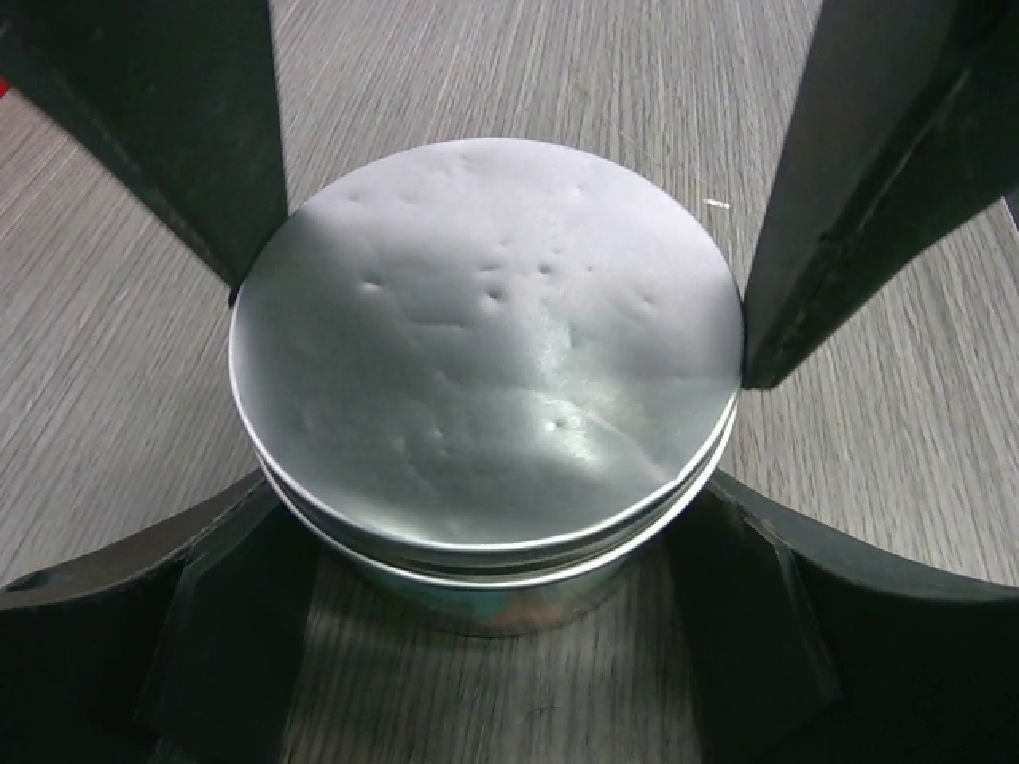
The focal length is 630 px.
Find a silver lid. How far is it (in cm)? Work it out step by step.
Position in the image: (486, 338)
Endpoints: (232, 371), (741, 324)
Apparent span = √((741 - 232)² + (371 - 324)²) = 511 px
Physical span ≈ 7.7 cm
Distance from the camera = focal length × physical span / apparent span = 630 × 7.7 / 511 = 9.5 cm
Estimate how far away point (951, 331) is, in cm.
17.8
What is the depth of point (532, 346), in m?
0.094
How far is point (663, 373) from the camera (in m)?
0.092
